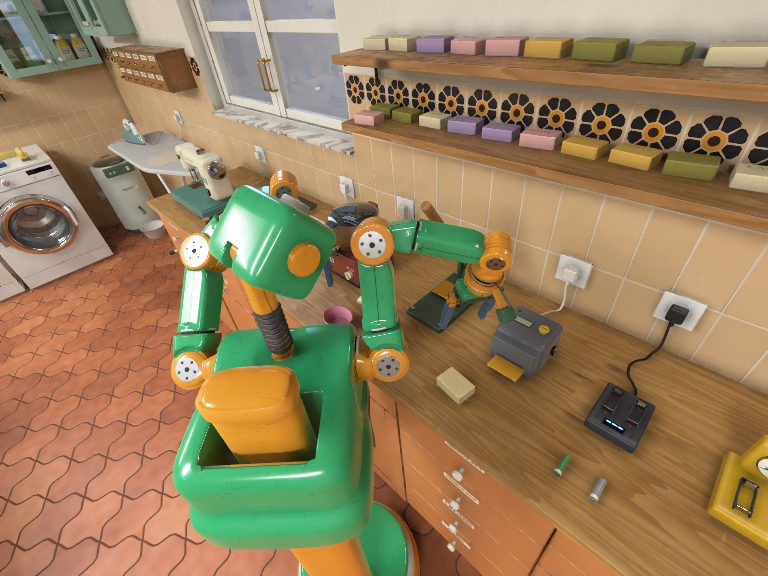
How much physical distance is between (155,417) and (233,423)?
1.81m

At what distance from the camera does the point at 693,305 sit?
857mm

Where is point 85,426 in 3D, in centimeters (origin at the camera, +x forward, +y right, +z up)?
(192.3, -152.7, -70.9)

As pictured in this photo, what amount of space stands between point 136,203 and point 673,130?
3.82m

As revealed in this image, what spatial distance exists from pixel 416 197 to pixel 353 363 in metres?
0.83

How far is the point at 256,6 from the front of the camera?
1.53 meters

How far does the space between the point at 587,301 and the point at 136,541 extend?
188.2 centimetres

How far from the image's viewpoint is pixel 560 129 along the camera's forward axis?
87.6cm

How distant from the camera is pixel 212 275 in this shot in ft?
2.36

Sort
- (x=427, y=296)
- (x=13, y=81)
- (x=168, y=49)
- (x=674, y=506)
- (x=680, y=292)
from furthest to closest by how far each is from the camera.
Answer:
1. (x=13, y=81)
2. (x=168, y=49)
3. (x=427, y=296)
4. (x=680, y=292)
5. (x=674, y=506)

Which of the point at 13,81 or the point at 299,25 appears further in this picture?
the point at 13,81

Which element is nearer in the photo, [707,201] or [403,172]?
[707,201]

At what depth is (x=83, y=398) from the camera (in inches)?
81.28

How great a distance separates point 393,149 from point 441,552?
1458mm

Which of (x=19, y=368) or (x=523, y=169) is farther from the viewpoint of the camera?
(x=19, y=368)

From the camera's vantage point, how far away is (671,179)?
27.64 inches

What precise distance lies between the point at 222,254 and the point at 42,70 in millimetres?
3563

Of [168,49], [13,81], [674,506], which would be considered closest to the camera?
[674,506]

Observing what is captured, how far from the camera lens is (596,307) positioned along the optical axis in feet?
3.43

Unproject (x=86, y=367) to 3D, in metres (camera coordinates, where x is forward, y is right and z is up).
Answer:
(2.240, -1.773, -0.474)

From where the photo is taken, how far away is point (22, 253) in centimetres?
277.8

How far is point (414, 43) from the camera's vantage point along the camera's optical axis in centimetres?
97.6

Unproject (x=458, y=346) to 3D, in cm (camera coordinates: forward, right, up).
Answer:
(103.2, 20.5, -16.1)
